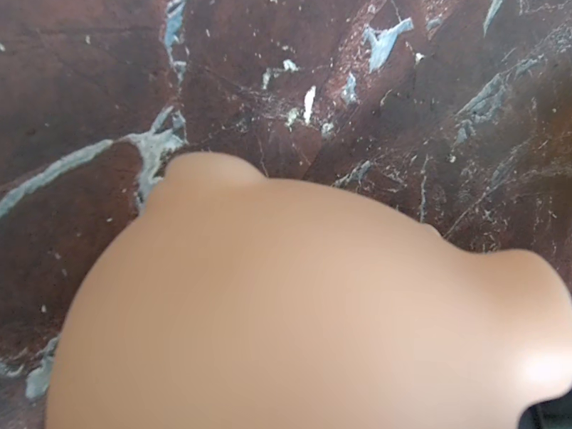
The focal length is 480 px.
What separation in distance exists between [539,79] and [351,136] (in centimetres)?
10.1

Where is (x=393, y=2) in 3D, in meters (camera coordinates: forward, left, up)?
(0.178, -0.040, 0.075)

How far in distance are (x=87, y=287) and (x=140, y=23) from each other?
0.280ft

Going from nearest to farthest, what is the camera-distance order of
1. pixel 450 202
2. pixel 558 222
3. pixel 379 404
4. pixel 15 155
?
pixel 379 404 < pixel 15 155 < pixel 450 202 < pixel 558 222

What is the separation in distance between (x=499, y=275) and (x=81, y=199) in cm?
11.4

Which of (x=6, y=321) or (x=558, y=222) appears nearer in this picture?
(x=6, y=321)

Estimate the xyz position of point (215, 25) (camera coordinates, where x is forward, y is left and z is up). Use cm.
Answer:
(15.2, 2.3, 5.7)

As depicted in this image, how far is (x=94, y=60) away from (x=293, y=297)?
0.099 metres

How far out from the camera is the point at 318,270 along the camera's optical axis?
8.4 centimetres

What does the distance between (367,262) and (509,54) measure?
162mm

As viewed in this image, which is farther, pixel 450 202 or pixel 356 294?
pixel 450 202

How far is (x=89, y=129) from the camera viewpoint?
0.141 metres

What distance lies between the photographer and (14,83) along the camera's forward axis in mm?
131

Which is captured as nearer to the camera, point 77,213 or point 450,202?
point 77,213

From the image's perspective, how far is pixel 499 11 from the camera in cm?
20.0

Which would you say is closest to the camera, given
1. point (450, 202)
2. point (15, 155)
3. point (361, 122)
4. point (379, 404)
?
point (379, 404)

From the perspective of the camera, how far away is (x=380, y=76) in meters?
0.180

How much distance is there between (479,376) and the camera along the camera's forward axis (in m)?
0.086

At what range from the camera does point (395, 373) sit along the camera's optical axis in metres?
0.081

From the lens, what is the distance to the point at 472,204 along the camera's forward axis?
208 millimetres

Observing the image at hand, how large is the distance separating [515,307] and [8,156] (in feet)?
0.432

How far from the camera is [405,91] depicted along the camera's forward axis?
0.186 meters

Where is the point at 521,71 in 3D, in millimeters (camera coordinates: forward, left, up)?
(210, -103, 59)
